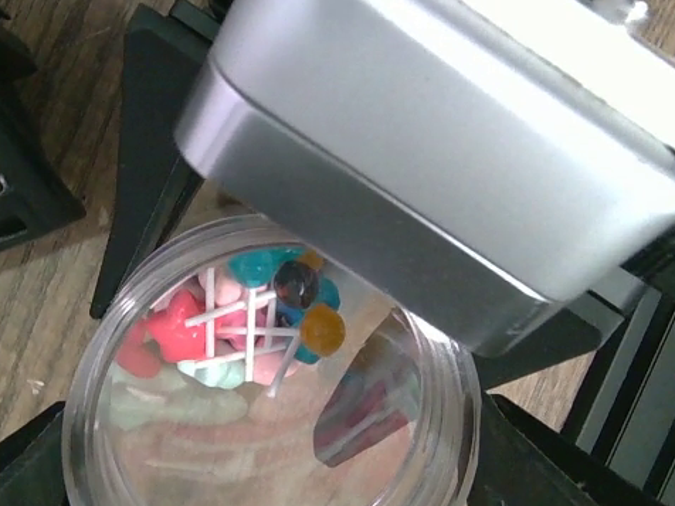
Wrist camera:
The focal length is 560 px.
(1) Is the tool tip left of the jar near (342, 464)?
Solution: Yes.
